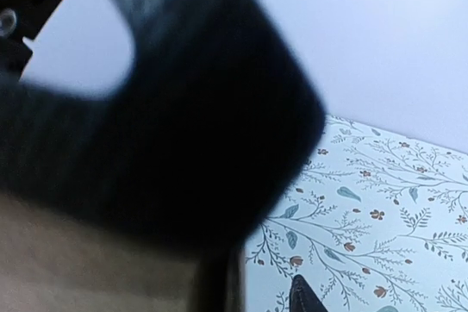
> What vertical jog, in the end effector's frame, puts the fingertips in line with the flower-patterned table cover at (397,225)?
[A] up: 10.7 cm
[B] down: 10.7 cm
[B]
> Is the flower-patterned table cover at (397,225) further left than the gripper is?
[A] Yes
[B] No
[B]
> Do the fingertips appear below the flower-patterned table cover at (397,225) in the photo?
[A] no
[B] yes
[B]
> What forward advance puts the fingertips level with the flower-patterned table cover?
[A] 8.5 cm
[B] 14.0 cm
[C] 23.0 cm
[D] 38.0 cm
[B]
